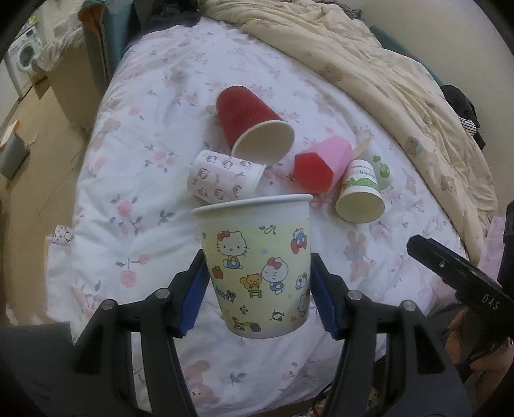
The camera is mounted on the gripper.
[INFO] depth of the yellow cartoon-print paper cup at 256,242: 8.0 centimeters.
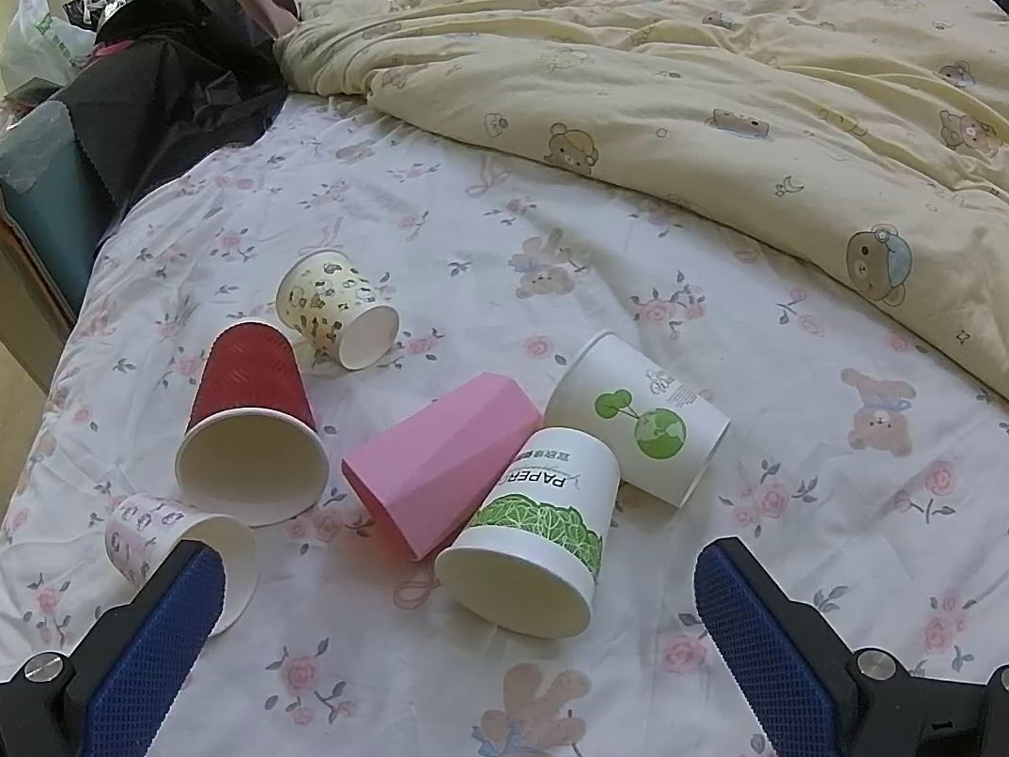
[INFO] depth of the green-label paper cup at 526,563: 21.3 centimeters.
